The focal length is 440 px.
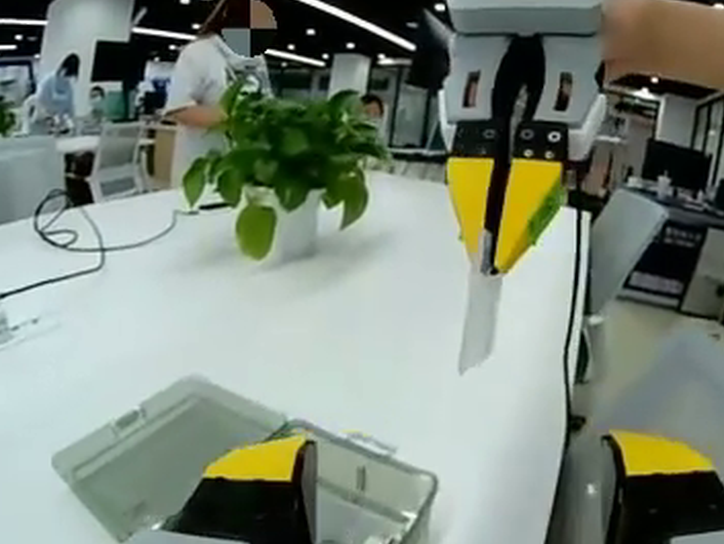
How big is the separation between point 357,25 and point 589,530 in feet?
19.117

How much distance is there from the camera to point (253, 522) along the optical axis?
0.073 m

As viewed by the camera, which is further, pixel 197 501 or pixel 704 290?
pixel 704 290

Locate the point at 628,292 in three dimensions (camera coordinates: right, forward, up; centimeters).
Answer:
(182.5, 258.3, -16.2)

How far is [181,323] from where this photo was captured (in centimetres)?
51.9

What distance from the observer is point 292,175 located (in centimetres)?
68.6

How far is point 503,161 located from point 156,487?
0.291m

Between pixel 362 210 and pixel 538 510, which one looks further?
pixel 362 210

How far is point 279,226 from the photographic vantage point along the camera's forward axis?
721 millimetres

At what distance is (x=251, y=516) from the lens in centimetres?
7.5

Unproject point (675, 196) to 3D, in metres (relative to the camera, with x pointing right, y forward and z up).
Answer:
(2.288, 2.546, 0.555)

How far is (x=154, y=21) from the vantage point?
4.648 m

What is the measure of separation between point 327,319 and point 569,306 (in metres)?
0.396

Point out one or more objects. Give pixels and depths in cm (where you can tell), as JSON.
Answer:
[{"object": "box", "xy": [171, 454], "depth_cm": 28.3}, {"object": "potted plant", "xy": [277, 161], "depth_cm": 67.3}, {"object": "thin pale clear divider", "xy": [476, 333]}]

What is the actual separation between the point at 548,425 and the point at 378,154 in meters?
0.522

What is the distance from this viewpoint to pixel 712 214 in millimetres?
2192

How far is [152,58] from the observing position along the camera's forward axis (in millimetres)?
4729

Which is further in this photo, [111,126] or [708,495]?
[111,126]
